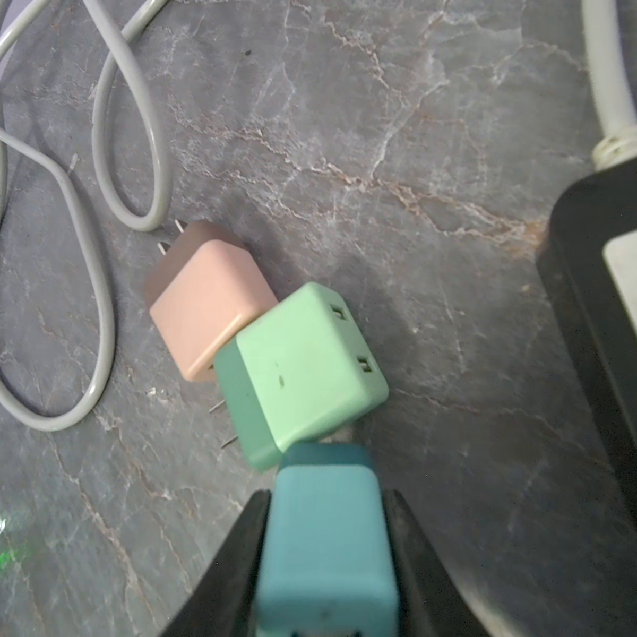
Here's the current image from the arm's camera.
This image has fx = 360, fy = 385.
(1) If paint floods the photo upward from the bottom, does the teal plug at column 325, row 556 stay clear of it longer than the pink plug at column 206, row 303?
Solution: no
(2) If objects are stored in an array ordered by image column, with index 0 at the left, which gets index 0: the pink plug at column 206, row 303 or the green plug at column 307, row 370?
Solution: the pink plug
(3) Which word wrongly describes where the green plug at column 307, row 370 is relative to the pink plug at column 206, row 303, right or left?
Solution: left
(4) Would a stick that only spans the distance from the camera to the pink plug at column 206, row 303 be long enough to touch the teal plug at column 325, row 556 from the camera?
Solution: yes
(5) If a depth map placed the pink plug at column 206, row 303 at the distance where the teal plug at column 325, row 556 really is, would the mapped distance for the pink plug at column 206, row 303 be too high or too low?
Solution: too low
